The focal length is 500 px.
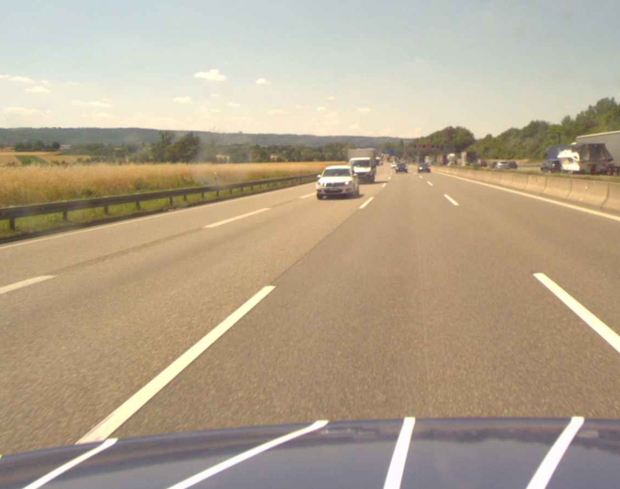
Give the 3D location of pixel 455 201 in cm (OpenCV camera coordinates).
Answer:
(611, -173, 1979)

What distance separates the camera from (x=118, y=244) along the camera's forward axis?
13.2m

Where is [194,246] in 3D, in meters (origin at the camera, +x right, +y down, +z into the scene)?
(-2.40, -0.03, 11.91)

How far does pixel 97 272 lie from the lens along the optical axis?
9.66 m

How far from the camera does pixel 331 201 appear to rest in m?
23.3

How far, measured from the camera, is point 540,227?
1127 cm

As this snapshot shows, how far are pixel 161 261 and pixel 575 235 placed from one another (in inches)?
330

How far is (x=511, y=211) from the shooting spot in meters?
15.3

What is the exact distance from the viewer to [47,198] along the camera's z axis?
20465mm

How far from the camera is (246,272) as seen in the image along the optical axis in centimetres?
862

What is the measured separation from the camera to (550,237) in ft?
32.2

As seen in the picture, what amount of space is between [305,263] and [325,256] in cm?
60

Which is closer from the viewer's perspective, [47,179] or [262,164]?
[47,179]

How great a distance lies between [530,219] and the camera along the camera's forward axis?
1288cm

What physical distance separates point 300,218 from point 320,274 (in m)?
8.96

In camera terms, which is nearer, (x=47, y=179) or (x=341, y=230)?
(x=341, y=230)

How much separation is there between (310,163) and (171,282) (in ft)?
227

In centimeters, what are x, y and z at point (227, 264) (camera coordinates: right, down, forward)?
(-134, 29, 949)

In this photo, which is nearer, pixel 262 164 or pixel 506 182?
pixel 506 182

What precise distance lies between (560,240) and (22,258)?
36.4ft

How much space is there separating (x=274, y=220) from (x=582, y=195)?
1049 cm

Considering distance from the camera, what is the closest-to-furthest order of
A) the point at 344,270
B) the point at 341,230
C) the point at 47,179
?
the point at 344,270
the point at 341,230
the point at 47,179

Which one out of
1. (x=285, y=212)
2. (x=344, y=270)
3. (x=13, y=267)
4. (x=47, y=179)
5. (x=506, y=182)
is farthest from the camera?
(x=506, y=182)
